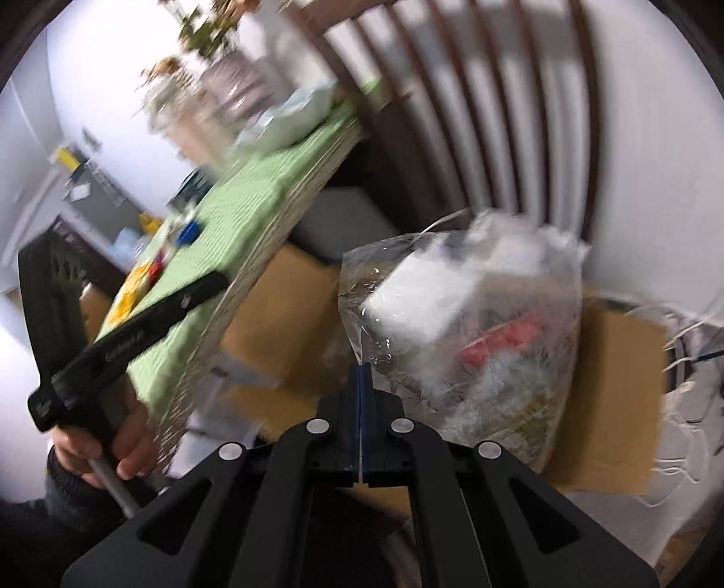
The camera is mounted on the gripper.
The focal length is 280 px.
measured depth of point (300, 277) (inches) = 13
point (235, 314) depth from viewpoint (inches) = 11
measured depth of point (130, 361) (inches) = 4
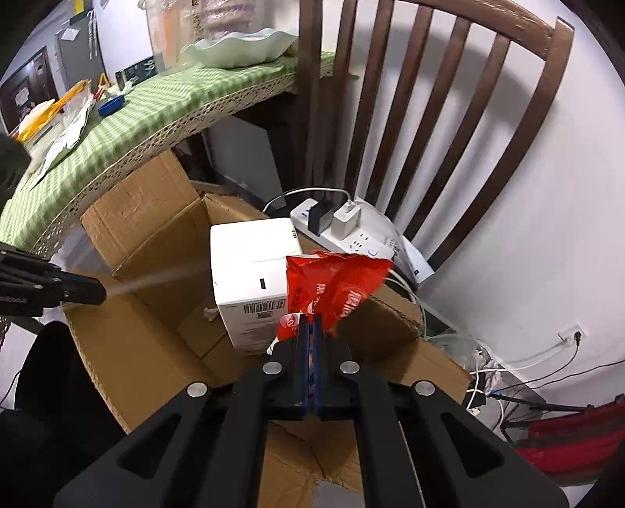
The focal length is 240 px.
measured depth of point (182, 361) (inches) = 8
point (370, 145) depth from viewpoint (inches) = 14
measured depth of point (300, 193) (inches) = 21
